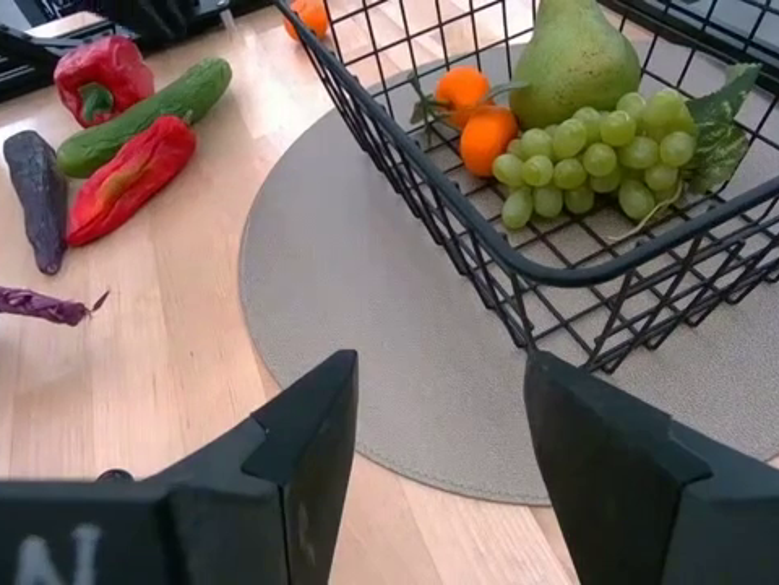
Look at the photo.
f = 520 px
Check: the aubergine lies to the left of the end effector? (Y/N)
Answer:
Y
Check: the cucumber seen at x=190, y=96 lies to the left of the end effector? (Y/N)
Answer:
Y
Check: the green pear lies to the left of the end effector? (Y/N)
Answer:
N
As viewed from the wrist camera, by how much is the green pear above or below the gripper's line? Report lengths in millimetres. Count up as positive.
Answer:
+70
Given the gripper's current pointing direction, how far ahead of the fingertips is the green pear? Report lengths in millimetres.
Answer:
204
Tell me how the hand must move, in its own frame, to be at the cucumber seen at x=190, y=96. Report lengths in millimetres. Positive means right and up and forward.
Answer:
(-184, +58, +365)
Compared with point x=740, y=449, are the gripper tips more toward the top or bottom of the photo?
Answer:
top
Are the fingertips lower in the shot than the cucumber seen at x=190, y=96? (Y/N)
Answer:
Y
